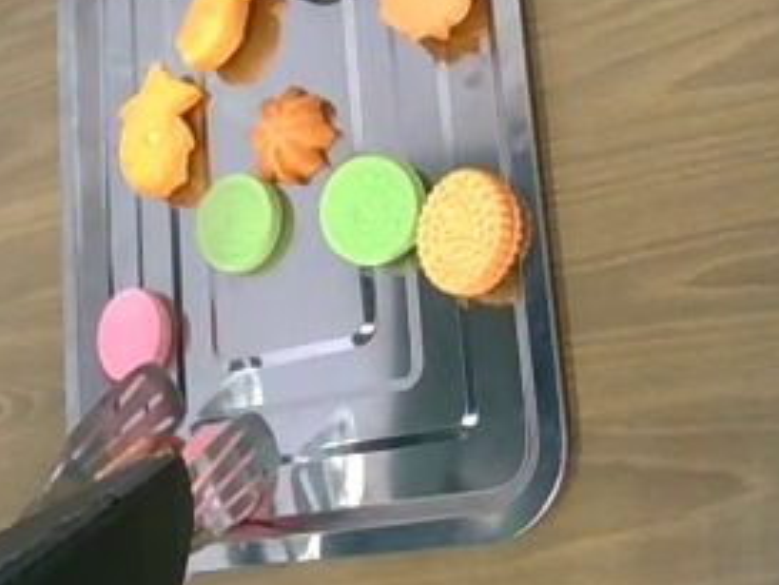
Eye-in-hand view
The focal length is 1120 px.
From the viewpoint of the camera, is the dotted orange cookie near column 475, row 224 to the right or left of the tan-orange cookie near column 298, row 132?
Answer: right
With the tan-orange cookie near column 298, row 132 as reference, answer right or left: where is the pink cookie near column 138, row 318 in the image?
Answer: left
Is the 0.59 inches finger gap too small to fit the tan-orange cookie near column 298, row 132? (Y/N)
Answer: Y
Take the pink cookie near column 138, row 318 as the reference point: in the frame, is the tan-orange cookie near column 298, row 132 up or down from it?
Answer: up
